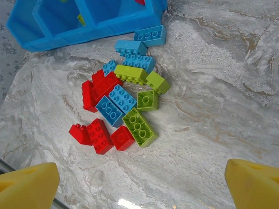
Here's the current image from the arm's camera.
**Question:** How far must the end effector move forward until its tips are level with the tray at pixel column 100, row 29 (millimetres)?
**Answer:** It's 345 millimetres.

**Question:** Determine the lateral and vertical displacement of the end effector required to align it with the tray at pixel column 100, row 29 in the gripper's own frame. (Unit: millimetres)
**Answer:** 88 millimetres to the left and 62 millimetres up should do it.

